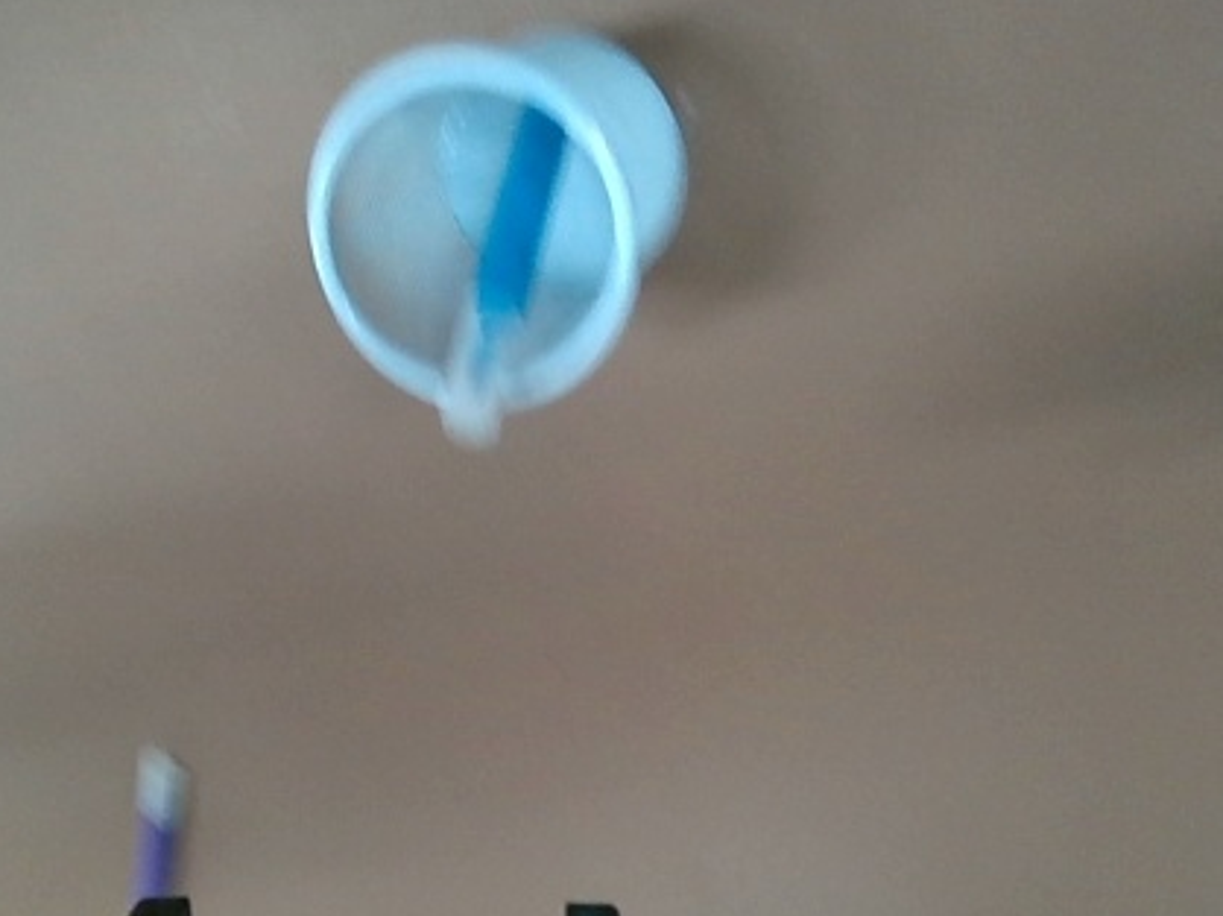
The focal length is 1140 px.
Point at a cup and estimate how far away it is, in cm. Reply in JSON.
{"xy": [367, 285], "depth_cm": 32.6}
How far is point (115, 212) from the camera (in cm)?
44.0
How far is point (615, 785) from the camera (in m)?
0.496
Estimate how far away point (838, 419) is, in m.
0.389
